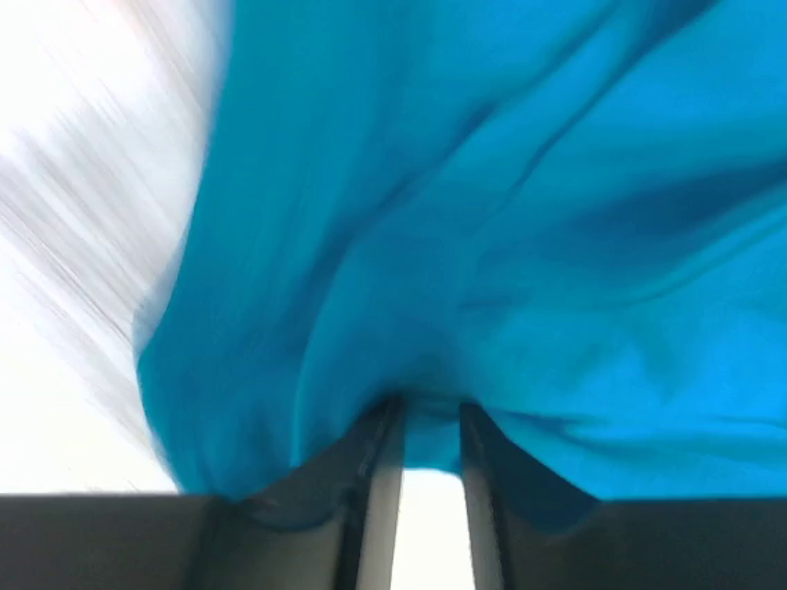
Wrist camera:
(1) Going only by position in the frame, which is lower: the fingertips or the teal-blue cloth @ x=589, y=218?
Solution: The fingertips.
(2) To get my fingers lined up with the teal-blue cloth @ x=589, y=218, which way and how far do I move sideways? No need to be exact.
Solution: Right 4 cm.
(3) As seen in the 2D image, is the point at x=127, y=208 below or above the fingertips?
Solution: Above.
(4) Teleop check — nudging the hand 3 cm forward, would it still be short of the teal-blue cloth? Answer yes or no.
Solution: No.
